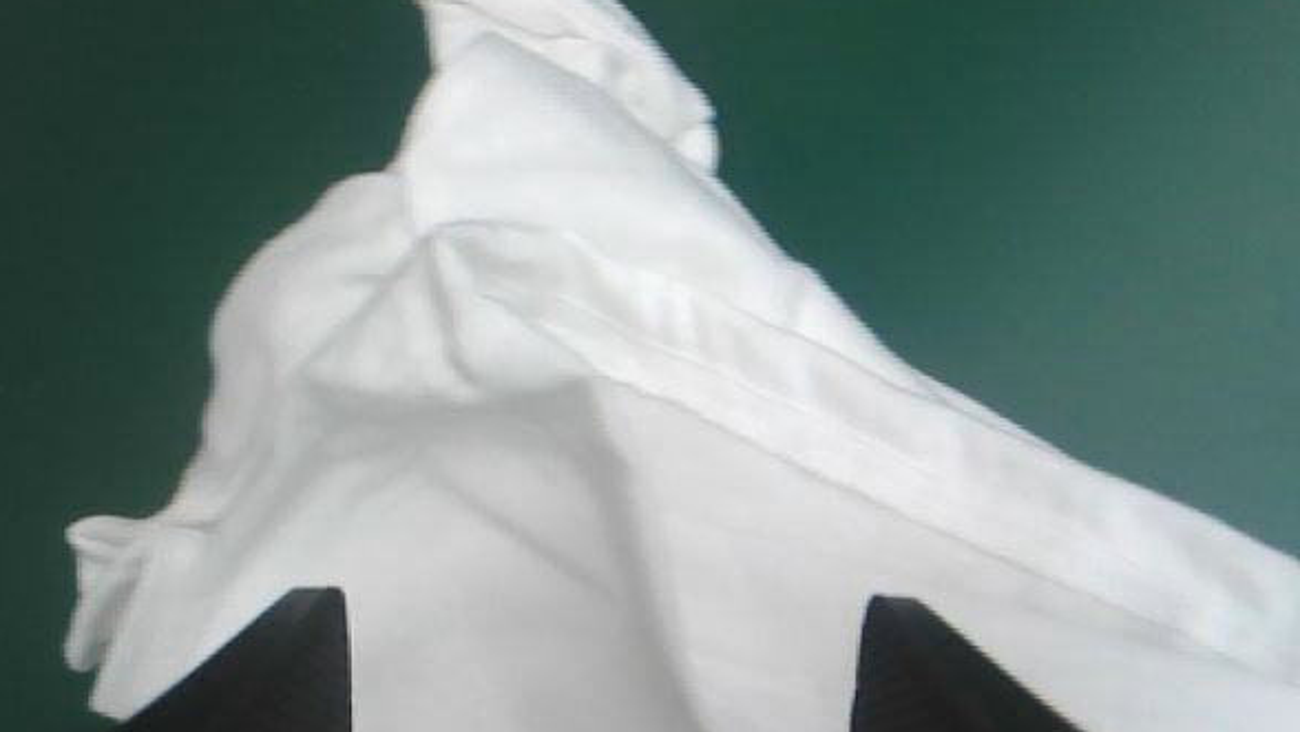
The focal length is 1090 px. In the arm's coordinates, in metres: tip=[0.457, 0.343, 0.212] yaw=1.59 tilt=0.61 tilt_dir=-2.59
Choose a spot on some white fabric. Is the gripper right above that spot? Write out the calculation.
White fabric: pixel (604, 467)
Going straight down, the gripper lands at: (785, 616)
Gap right in the image ~ -0.039 m
Gap up in the image ~ 0.033 m
Image right, in the arm's axes = (cos(yaw), sin(yaw)) = (cos(1.59), sin(1.59)) = (-0.019, 1.000)
Image up, in the arm's axes = (-sin(yaw), cos(yaw)) = (-1.000, -0.019)
Move = gap right * image right + gap up * image up = -0.039 * (-0.019, 1.000) + 0.033 * (-1.000, -0.019) = (-0.032, -0.040) m
New position = tip + move = (0.457, 0.343) + (-0.032, -0.040) = (0.425, 0.303) m
Distance to move = sqrt((-0.032)**2 + (-0.040)**2) = 0.051 m
Lined up (within 0.02 m)? 0.051 >= 0.02, so no
